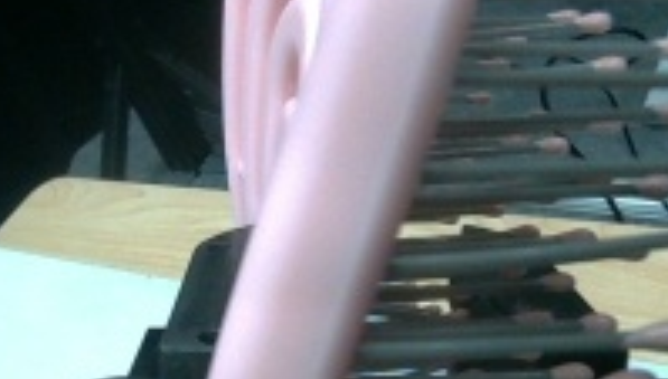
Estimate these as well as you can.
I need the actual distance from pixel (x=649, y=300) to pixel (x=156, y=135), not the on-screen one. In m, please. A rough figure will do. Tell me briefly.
They're about 1.3 m apart.
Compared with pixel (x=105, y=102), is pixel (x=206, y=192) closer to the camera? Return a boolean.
true
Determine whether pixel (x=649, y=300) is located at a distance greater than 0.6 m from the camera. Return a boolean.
false
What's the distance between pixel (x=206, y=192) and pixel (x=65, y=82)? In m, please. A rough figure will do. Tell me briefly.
My estimate is 1.0 m.
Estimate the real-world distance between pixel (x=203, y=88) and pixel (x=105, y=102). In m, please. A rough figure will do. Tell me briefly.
My estimate is 0.2 m.
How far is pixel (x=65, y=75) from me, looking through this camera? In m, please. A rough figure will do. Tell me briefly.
The camera is 1.4 m from pixel (x=65, y=75).
